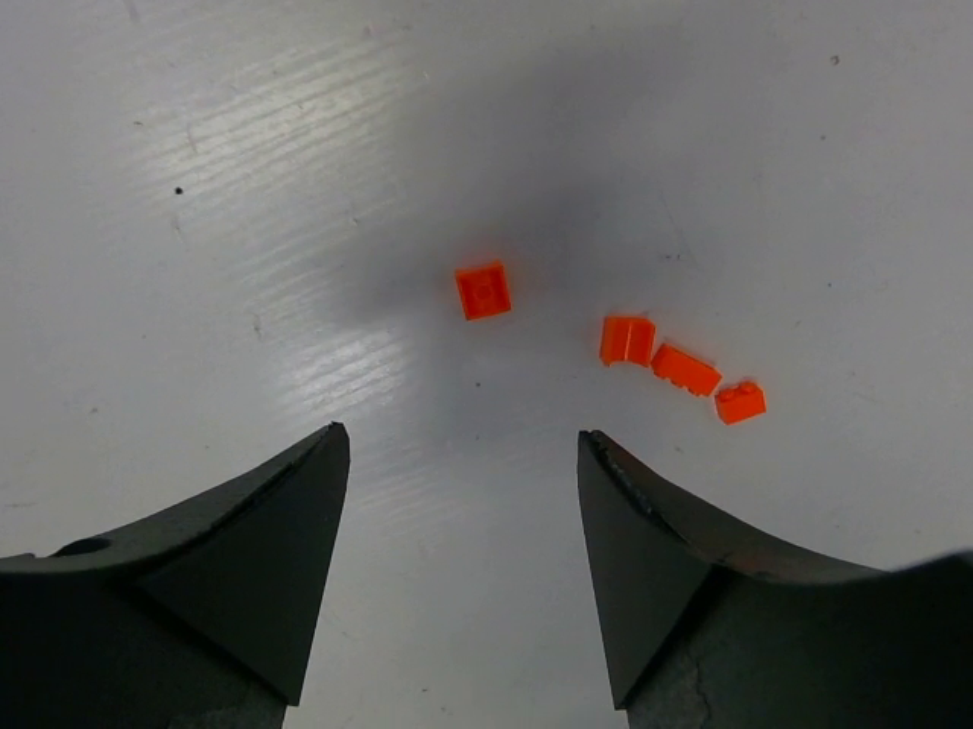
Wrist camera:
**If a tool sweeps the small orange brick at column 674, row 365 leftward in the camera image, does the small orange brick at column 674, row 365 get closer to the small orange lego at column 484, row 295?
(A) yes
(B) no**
A

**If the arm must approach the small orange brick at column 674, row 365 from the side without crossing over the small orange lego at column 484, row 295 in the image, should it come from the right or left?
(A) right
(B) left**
A

